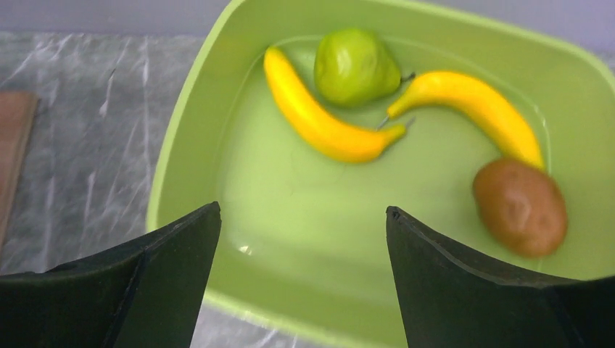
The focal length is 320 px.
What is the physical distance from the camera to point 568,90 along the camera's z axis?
0.928 ft

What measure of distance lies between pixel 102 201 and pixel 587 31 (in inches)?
21.10

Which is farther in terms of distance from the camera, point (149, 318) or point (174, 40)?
point (174, 40)

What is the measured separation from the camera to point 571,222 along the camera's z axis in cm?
27.3

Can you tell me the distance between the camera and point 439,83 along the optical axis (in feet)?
1.012

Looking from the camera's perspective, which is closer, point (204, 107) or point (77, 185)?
point (204, 107)

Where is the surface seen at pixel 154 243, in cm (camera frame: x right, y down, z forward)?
(-4.9, 2.2, 9.5)

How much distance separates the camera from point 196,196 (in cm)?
27.9

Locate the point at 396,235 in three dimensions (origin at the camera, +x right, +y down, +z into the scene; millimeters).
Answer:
(34, 26, 130)

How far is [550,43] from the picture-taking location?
0.267 metres

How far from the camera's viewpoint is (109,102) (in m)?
0.335

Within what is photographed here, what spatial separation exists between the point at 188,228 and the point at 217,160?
20.1cm

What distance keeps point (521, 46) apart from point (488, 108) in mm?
58

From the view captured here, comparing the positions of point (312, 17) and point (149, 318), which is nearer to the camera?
point (149, 318)

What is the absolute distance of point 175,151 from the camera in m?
0.248

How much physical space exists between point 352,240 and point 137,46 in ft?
1.041

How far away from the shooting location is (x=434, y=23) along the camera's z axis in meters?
0.284

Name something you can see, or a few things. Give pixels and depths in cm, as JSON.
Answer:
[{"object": "kiwi", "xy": [520, 206], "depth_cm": 26.1}]
